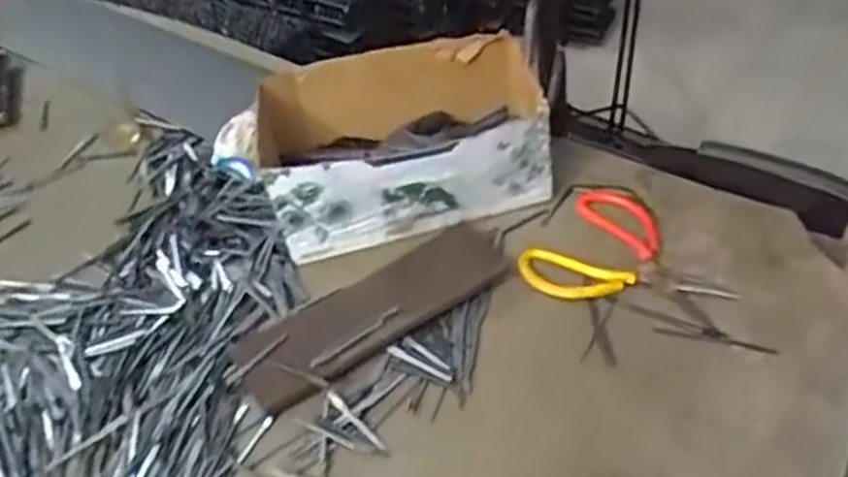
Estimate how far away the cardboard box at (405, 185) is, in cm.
81.3
